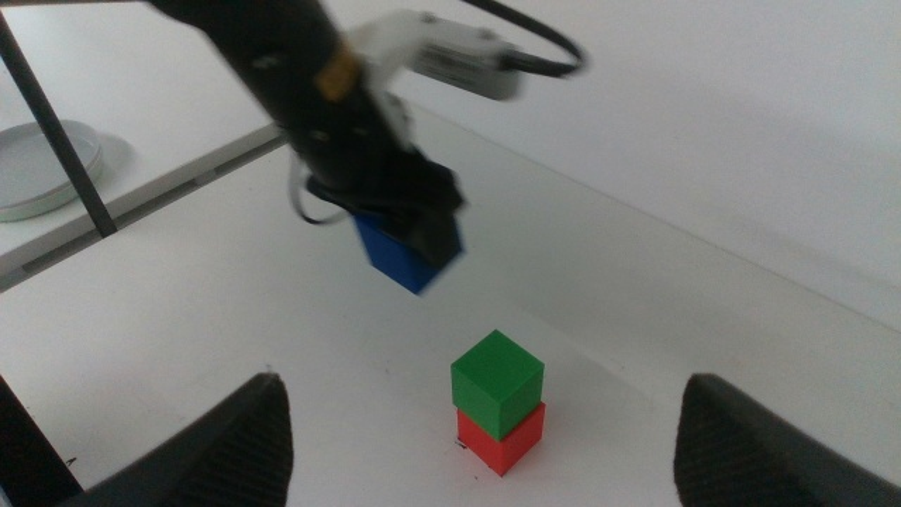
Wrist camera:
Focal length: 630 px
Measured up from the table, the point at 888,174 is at 15.2 centimeters.
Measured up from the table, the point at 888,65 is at 24.0 centimeters.
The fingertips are 37.4 centimeters off the table.
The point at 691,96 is 15.7 centimeters above the table.
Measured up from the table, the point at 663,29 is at 21.2 centimeters.
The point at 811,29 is 24.9 centimeters above the table.
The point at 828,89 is 20.5 centimeters above the table.
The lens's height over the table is 47.9 centimeters.
